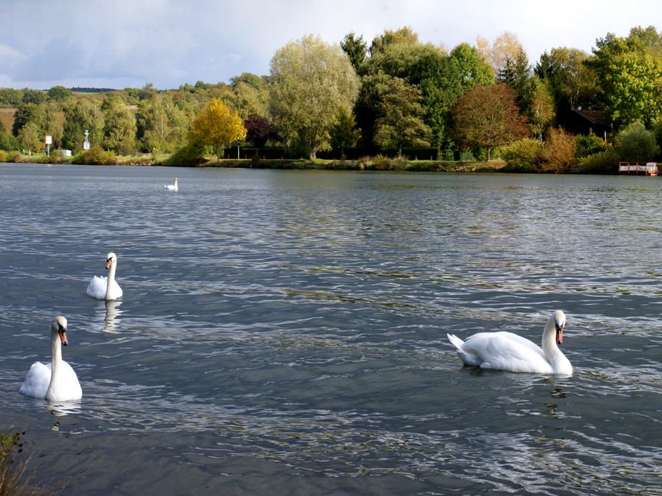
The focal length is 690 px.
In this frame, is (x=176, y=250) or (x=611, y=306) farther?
(x=176, y=250)

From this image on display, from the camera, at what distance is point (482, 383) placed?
26.1 feet

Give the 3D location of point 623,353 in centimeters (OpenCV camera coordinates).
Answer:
(384, 139, 905)

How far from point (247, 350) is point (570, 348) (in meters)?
4.36

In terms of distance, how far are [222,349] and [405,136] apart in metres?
71.6

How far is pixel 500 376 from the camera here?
820 centimetres

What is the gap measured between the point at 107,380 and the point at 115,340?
167cm

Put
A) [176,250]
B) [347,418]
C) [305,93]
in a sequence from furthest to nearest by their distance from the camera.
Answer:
1. [305,93]
2. [176,250]
3. [347,418]

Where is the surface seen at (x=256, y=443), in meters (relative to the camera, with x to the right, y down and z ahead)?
(-0.67, 1.76, 6.14)

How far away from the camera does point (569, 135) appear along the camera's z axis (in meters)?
69.9

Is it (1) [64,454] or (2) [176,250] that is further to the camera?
(2) [176,250]

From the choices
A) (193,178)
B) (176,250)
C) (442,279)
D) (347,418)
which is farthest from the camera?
(193,178)

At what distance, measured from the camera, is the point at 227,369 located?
823 cm

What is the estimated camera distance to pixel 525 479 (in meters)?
5.57

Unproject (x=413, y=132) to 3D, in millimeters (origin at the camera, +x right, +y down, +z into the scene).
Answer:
(9328, -13071, 77817)

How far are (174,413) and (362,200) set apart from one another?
1103 inches

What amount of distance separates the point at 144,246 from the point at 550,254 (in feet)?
34.8

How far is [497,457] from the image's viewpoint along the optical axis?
5.96 metres

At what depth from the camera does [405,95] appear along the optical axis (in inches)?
3123

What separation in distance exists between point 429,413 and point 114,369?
12.5 ft

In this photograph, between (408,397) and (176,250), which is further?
(176,250)

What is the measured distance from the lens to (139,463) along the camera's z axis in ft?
18.9

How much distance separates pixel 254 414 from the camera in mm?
6866
